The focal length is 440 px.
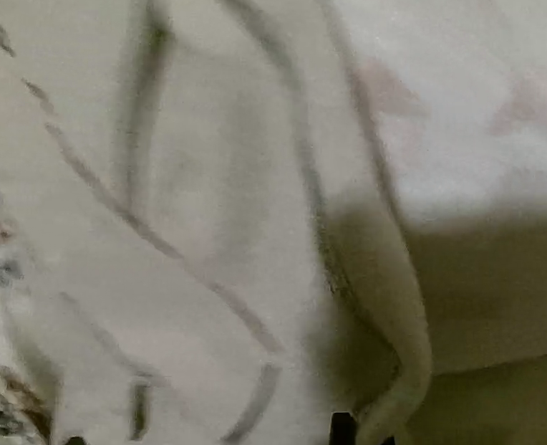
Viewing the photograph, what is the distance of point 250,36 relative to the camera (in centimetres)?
12.3

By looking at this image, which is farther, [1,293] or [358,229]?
[1,293]

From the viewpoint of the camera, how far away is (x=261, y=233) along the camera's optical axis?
0.132m

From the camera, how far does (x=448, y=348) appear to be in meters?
0.107

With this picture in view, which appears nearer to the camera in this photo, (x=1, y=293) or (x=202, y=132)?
(x=202, y=132)

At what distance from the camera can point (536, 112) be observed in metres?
0.082

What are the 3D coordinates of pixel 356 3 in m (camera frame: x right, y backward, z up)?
(0.018, -0.101, 0.057)

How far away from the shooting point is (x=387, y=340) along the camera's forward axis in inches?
4.35

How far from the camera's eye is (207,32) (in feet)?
0.435

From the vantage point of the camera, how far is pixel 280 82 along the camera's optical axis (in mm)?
119

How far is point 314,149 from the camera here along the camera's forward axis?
11.6 cm

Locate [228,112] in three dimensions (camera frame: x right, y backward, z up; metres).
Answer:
(-0.015, -0.132, 0.034)

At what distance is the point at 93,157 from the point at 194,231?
0.241 feet

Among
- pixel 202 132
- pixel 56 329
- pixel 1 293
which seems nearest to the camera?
pixel 202 132

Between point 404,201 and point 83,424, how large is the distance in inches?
11.76

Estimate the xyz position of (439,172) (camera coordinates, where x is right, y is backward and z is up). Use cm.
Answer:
(4.0, -10.2, 1.3)

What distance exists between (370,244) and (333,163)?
23 millimetres

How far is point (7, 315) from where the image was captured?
39.4 centimetres

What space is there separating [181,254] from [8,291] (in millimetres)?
303

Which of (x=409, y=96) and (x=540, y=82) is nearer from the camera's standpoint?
(x=540, y=82)

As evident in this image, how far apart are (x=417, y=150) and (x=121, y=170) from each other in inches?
4.77

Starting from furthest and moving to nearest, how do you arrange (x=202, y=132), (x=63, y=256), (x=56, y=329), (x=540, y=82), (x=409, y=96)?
(x=56, y=329) → (x=63, y=256) → (x=202, y=132) → (x=409, y=96) → (x=540, y=82)

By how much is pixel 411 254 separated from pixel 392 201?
0.015 meters
